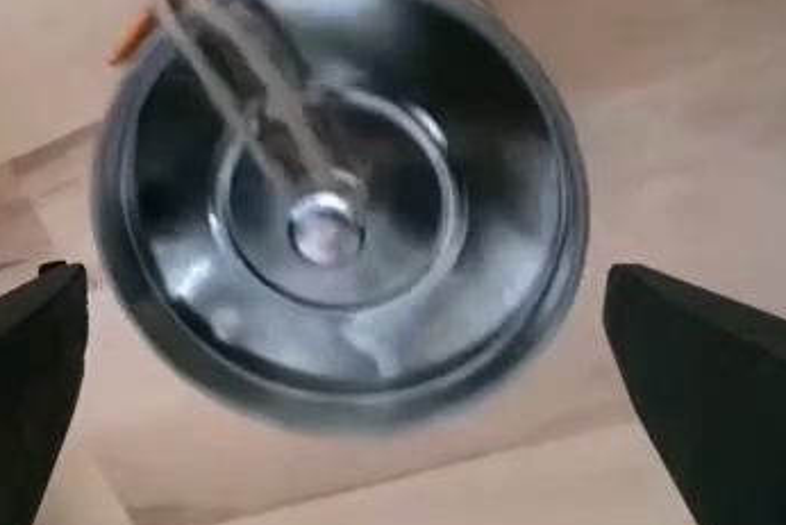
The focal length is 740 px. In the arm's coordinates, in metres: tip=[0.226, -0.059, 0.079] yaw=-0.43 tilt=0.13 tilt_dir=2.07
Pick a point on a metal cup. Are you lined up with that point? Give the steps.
Metal cup: pixel (339, 223)
Spot straight below the gripper: (358, 289)
Error right in the picture ≈ -0.003 m
Error up in the picture ≈ 0.013 m
Picture right, in the arm's axes = (cos(yaw), sin(yaw)) = (cos(-0.43), sin(-0.43)) = (0.909, -0.417)
Picture up, in the arm's axes = (-sin(yaw), cos(yaw)) = (0.417, 0.909)
Move = error right × picture right + error up × picture up = -0.003 × (0.909, -0.417) + 0.013 × (0.417, 0.909) = (0.003, 0.013) m
Target = tip + move = (0.226, -0.059) + (0.003, 0.013) = (0.229, -0.046) m
Distance to move = √(0.003² + 0.013²) = 0.013 m
Lined up (within 0.02 m)? 0.013 < 0.02, so yes
